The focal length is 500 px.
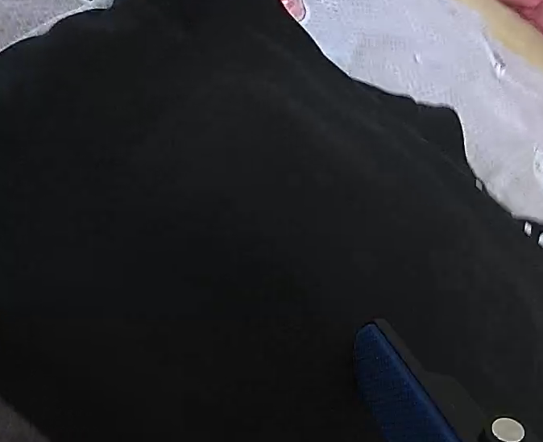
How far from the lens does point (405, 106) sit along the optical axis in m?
0.252

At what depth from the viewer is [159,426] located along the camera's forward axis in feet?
0.328

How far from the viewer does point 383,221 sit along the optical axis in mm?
160

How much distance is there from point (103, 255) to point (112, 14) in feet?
0.312

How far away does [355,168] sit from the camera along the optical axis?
167 millimetres

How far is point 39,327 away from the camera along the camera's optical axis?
9.5cm

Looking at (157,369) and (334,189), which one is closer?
(157,369)

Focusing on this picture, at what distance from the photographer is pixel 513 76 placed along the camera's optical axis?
493mm

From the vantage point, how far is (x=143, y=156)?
0.129 metres

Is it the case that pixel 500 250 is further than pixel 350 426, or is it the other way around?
pixel 500 250

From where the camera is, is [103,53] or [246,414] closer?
[246,414]

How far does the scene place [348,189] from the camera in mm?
159

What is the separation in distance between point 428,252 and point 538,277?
0.300ft

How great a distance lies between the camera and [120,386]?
99 millimetres

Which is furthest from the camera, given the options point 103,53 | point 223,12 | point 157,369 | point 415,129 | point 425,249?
point 415,129

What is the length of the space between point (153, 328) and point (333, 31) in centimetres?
25.8

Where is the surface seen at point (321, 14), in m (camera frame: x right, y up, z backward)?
(0.039, 0.138, -0.316)

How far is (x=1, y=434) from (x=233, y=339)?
5.8 cm

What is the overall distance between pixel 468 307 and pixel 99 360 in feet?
0.414

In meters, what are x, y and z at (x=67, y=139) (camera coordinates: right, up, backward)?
(-0.053, 0.021, -0.120)

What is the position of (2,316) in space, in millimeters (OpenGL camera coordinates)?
(-56, -21, -92)

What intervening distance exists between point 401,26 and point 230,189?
300 mm

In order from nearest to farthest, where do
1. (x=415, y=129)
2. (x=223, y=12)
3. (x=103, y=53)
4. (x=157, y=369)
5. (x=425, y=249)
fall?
(x=157, y=369) → (x=103, y=53) → (x=425, y=249) → (x=223, y=12) → (x=415, y=129)
